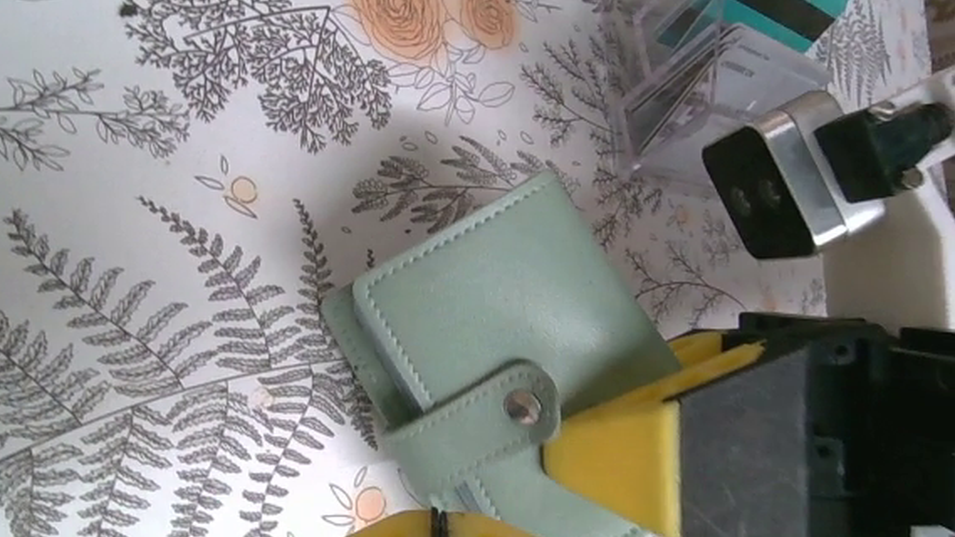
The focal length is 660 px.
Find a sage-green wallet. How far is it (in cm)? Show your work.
Location: (497, 329)
Endpoints: (402, 468), (645, 315)
Apparent size = sqrt((645 - 402)^2 + (468 - 315)^2) = 287 px
Actual size: about 8.0 cm
Distance from the camera = focal length * actual size / apparent size = 660 * 8.0 / 287 = 18.4 cm
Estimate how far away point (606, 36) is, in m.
0.291
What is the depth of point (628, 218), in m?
0.290
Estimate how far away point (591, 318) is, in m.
0.180
